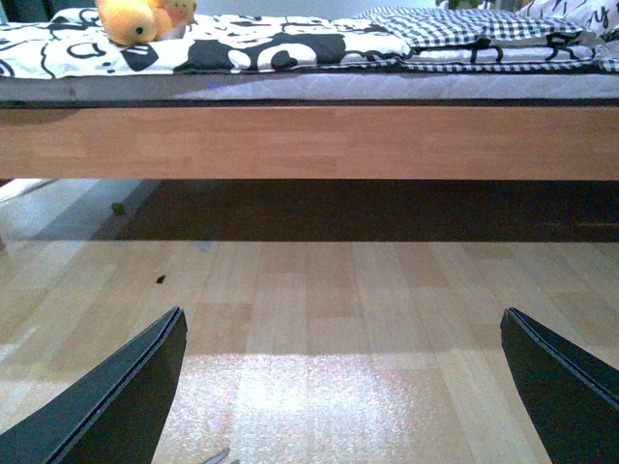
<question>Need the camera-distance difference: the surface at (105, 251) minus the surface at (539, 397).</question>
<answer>It's 98.1 cm farther away.</answer>
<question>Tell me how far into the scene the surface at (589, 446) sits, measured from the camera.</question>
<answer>The surface at (589, 446) sits about 7.4 cm away.</answer>
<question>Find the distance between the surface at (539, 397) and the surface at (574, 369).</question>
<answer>Close to 1.4 cm.</answer>
